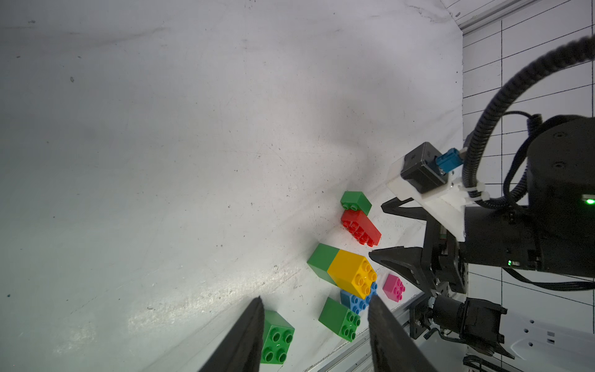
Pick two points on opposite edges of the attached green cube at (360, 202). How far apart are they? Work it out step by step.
Real span ≈ 4.4 cm
Edge pixels: (341, 197), (371, 205)
Span in the image = √((371 - 341)² + (205 - 197)²) = 31 px
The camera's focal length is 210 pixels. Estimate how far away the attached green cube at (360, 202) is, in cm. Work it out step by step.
Depth = focal length × real span / span in the image = 210 × 4.4 / 31 = 29.8 cm
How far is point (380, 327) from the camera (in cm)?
7.2
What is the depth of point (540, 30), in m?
0.554
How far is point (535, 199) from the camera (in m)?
0.162
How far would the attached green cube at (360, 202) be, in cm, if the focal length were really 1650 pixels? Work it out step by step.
Depth = focal length × real span / span in the image = 1650 × 4.4 / 31 = 234.2 cm
